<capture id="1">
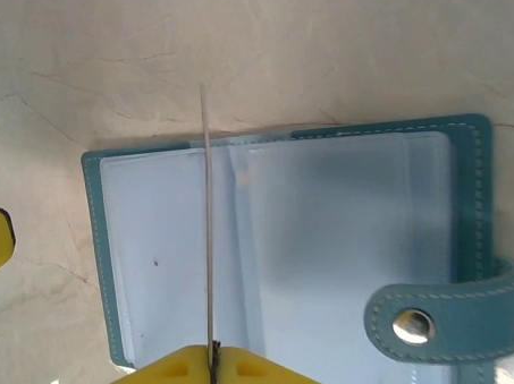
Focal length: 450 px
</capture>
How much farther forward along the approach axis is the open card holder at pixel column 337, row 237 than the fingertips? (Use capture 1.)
About 5.8 centimeters.
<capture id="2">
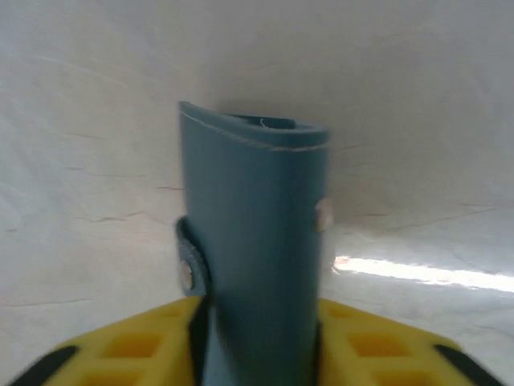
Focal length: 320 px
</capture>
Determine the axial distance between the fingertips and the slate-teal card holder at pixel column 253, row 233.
About 0.6 centimeters.
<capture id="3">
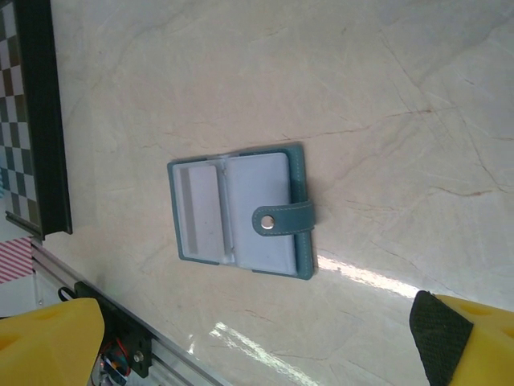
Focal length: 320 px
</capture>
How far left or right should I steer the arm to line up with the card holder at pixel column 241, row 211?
1.3 centimeters left.
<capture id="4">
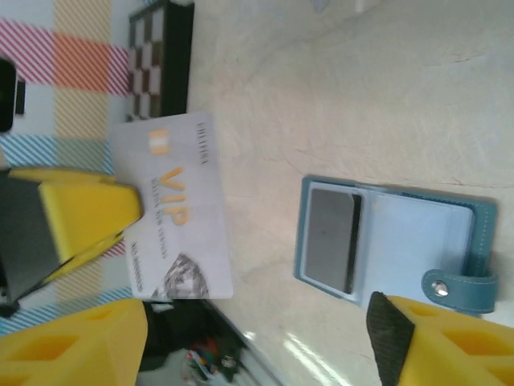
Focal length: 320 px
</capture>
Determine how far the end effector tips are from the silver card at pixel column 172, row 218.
About 7.0 centimeters.
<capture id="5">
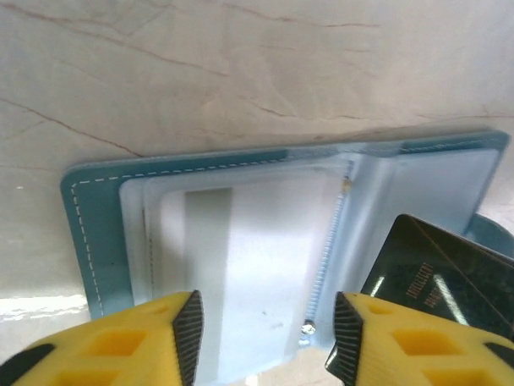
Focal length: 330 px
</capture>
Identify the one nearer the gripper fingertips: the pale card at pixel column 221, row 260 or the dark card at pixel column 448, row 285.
The pale card.
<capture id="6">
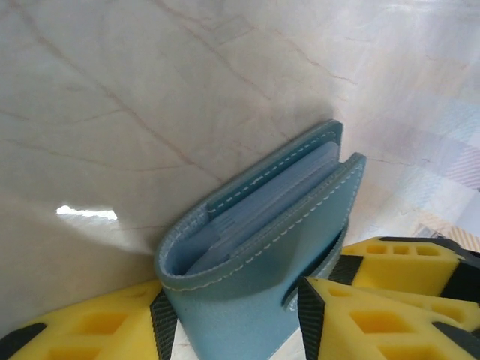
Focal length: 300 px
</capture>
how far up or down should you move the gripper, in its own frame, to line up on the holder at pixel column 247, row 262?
2.1 centimeters up.
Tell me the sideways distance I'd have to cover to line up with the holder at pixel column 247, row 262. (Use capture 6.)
0.2 centimeters right.
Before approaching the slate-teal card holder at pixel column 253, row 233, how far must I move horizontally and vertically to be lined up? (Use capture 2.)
0.1 centimeters left / 2.4 centimeters up.
